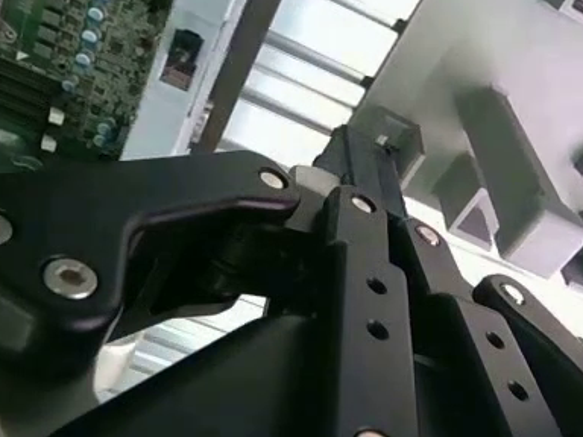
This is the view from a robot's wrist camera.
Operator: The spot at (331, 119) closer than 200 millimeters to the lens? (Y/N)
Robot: N
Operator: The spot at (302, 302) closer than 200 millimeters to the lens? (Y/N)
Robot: Y
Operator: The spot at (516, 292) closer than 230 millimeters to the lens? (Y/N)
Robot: Y
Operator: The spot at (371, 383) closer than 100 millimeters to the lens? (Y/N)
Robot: Y
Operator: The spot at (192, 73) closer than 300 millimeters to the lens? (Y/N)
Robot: Y
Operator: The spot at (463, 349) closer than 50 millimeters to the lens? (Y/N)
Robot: N
